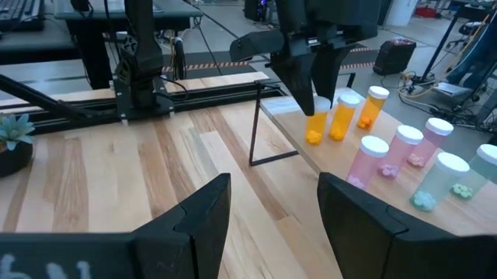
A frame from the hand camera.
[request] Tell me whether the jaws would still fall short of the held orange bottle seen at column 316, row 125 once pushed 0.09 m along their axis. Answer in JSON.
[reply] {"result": true}
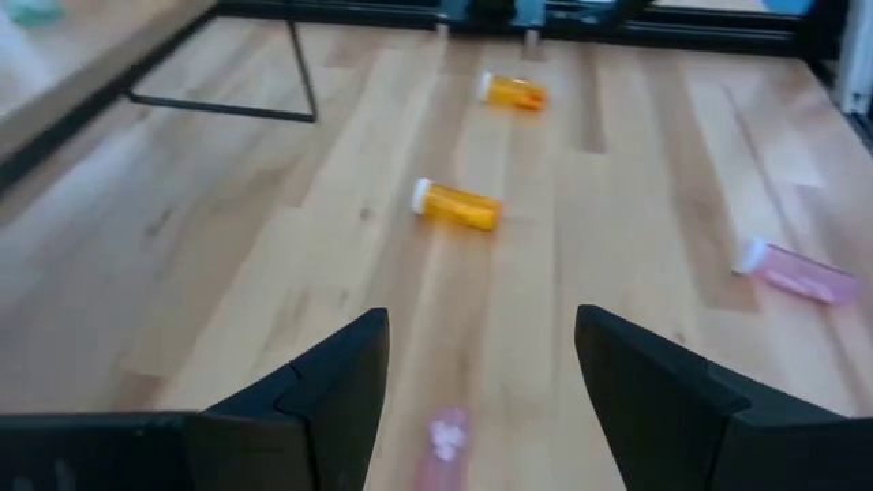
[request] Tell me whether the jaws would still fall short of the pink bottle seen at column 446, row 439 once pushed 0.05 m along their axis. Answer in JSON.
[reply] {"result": true}
